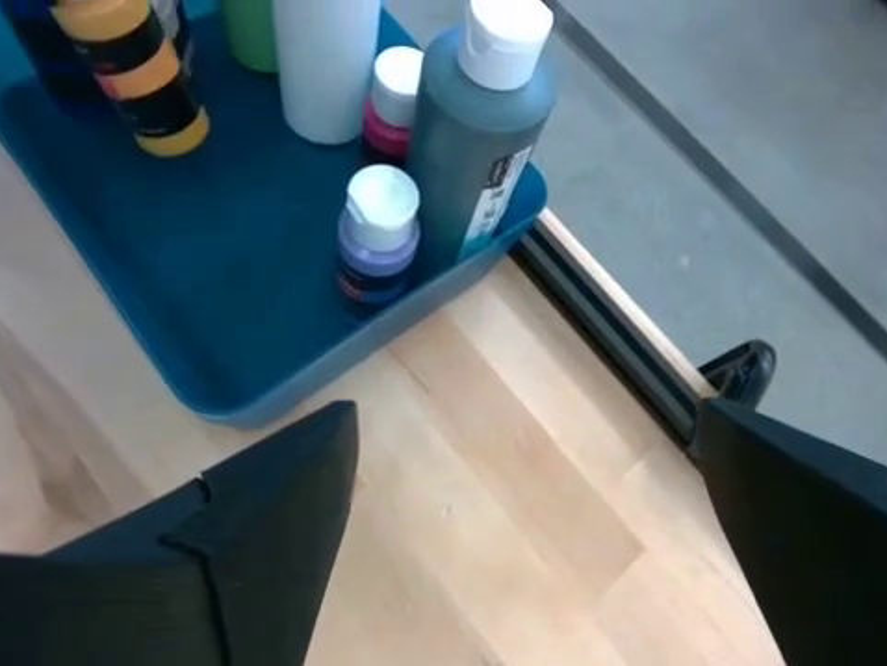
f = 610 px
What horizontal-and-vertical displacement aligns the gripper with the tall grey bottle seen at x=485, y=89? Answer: 0.4in to the left; 2.3in up
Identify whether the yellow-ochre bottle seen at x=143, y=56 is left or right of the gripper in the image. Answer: Left
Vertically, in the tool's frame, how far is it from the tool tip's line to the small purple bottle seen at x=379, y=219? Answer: 0.6in up
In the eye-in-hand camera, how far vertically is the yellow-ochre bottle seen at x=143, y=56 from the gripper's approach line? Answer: 2.9in up
